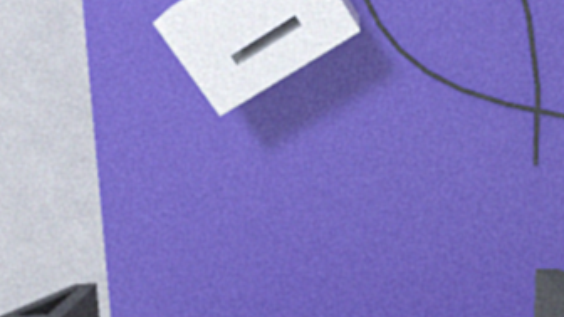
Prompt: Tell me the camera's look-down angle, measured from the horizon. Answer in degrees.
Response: around 66°

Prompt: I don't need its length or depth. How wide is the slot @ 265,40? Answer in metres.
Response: around 0.009 m

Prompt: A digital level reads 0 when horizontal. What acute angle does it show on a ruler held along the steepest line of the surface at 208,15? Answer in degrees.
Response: around 0°

